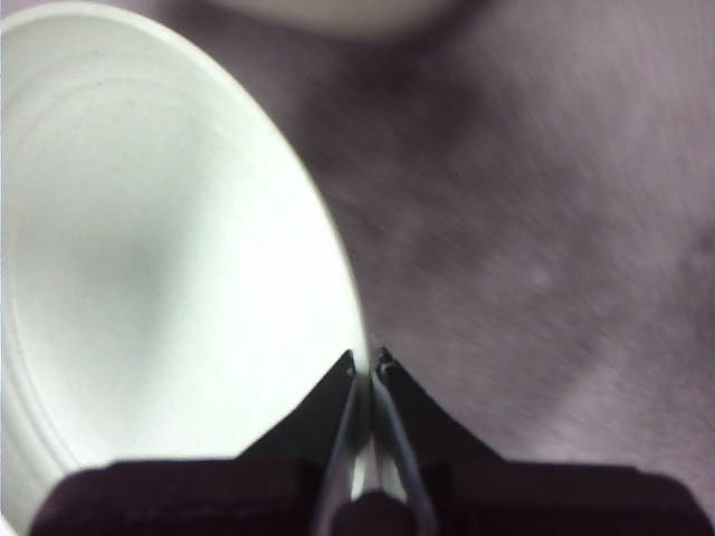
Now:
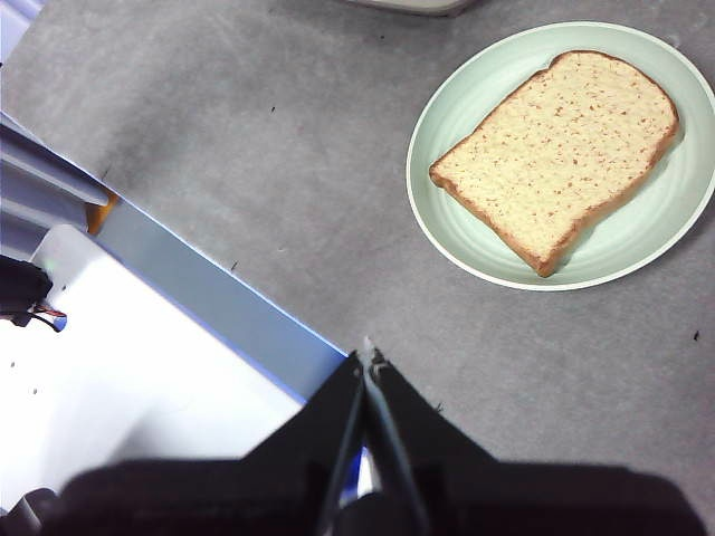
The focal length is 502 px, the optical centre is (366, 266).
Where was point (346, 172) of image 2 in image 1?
hidden
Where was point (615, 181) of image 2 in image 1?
out of view
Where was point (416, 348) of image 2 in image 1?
out of view
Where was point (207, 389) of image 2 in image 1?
out of view
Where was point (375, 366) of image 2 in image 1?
on the gripper
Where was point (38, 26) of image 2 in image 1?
out of view
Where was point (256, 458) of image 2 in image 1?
on the gripper
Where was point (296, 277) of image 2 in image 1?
hidden
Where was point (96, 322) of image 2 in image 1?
out of view
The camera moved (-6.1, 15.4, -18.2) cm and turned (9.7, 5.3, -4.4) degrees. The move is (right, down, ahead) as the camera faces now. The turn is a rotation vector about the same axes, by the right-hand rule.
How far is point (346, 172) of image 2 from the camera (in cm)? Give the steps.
Match in image 1: hidden, so can't triangulate
Estimated depth ≈ 42.7 cm
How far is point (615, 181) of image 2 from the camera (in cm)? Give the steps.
Match in image 1: out of view, so can't triangulate
Estimated depth ≈ 32.0 cm
